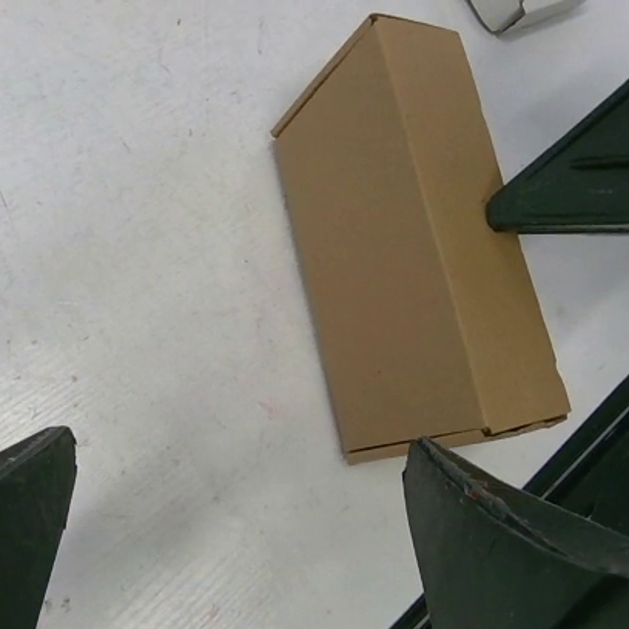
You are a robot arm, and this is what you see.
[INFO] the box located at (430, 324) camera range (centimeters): 24.2
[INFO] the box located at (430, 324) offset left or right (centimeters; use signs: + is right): 7.3
